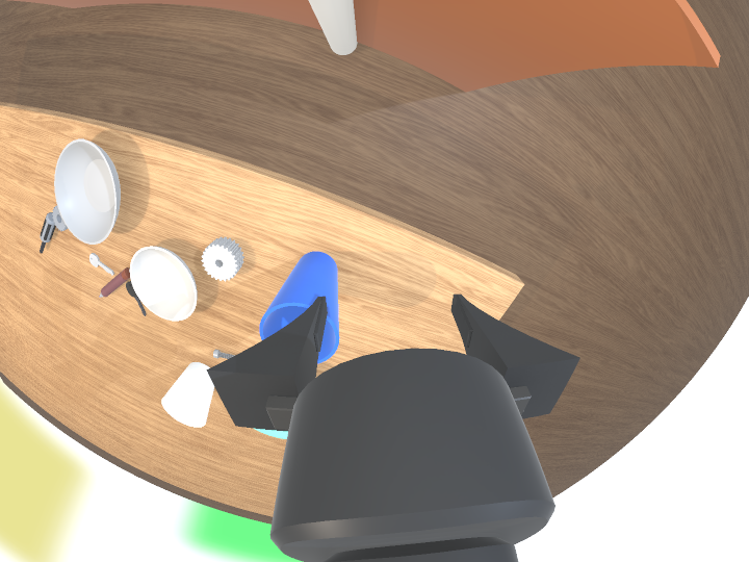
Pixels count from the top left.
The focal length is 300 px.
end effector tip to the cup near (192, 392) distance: 35.4 centimetres.
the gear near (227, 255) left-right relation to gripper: Left.
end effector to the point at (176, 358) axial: 16.4 centimetres.
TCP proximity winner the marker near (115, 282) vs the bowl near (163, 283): The bowl.
